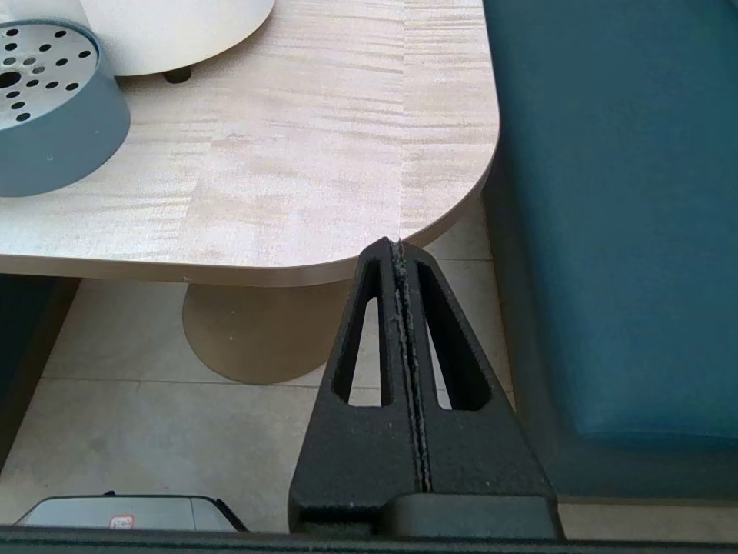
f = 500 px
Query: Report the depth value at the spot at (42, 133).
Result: That's 0.276 metres.
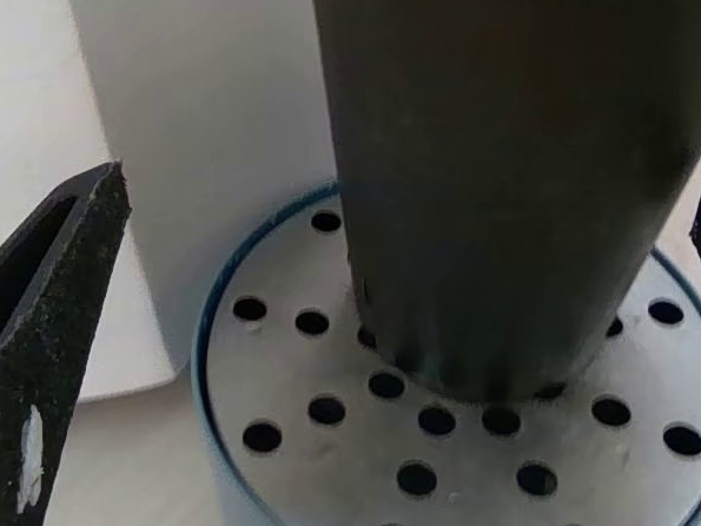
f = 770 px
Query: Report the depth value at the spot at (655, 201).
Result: That's 0.124 metres.
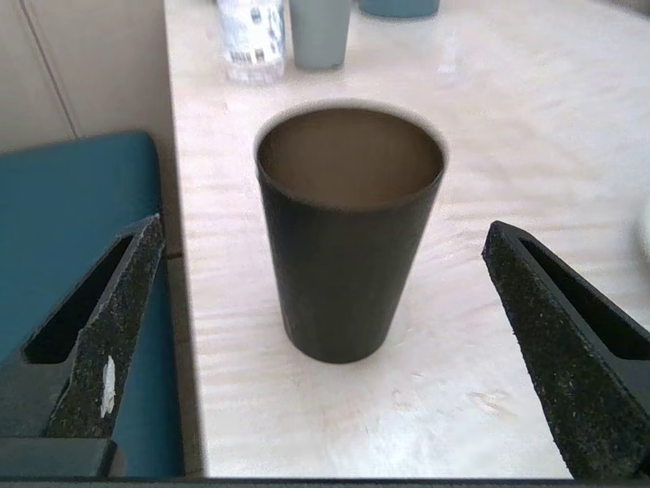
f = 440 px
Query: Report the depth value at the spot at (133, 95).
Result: That's 1.001 metres.
